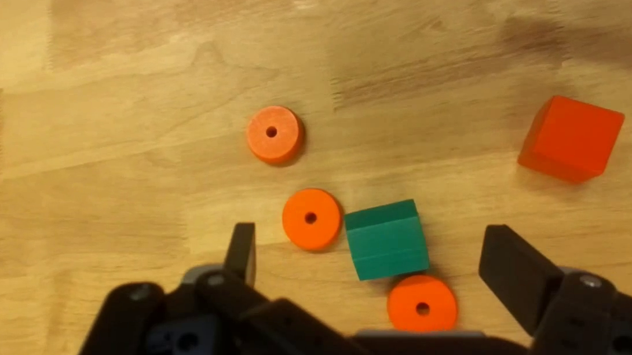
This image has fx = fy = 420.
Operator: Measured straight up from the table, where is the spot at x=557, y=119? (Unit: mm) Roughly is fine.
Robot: Approximately 29mm
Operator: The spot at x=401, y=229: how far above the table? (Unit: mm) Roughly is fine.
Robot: Approximately 38mm
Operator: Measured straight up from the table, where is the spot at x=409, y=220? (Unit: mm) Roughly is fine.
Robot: Approximately 39mm
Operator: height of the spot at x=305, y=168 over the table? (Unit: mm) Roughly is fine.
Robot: Approximately 0mm
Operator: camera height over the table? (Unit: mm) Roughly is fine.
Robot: Approximately 260mm
